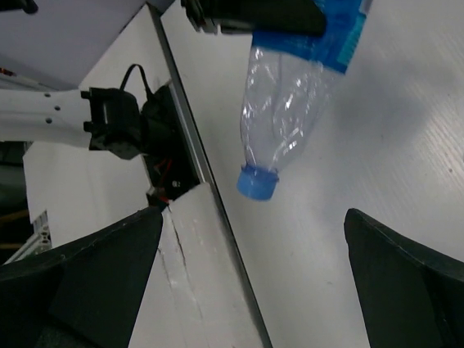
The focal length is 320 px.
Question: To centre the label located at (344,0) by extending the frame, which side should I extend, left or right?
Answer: right

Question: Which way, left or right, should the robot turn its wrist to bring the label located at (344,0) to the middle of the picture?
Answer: right

